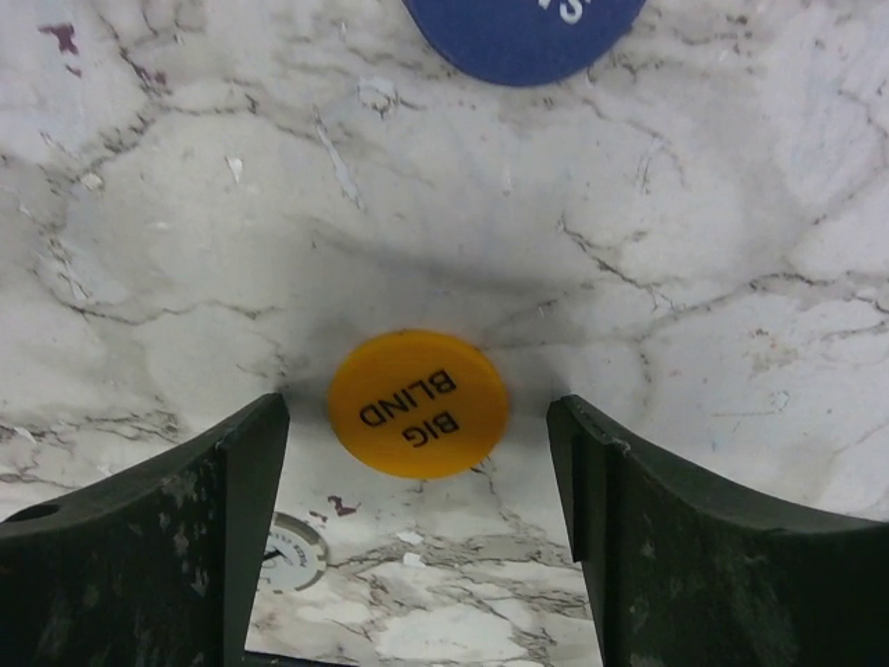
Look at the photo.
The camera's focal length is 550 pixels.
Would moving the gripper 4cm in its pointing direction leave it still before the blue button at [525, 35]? No.
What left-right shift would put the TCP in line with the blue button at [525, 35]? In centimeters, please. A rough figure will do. Just about 2cm to the right.
